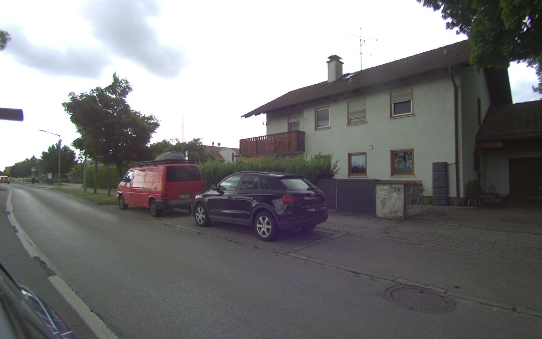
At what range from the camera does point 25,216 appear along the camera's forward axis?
34.7 feet

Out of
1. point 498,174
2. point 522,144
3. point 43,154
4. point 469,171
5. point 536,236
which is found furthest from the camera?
point 43,154

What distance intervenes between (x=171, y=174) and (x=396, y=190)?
7.68 meters

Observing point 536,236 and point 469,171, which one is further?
point 469,171

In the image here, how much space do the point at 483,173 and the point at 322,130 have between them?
28.9 feet

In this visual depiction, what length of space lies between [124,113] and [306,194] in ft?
43.9

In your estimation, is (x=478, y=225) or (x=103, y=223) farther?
(x=103, y=223)

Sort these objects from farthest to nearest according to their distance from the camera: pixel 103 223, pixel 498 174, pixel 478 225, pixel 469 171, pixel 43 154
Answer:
1. pixel 43 154
2. pixel 498 174
3. pixel 469 171
4. pixel 103 223
5. pixel 478 225

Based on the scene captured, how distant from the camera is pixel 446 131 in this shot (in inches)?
475

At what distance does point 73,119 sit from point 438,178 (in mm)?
18823

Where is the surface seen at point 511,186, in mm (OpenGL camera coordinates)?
(12985, -934, -14955)

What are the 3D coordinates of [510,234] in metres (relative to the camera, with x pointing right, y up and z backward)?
(6.14, -1.61, -7.11)

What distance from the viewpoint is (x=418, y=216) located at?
9.53 meters

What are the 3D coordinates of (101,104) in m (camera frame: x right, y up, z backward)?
(-8.73, 3.28, -14.89)

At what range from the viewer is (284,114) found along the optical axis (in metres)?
19.6

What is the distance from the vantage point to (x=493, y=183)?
1544 centimetres

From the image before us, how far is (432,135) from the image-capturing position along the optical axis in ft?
40.9

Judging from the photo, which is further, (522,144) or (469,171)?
(522,144)

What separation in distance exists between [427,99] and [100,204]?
16.8 metres

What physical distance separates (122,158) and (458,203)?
52.9 feet

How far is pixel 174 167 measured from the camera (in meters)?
10.2

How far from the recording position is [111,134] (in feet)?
52.8

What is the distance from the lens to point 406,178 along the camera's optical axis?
13141 mm
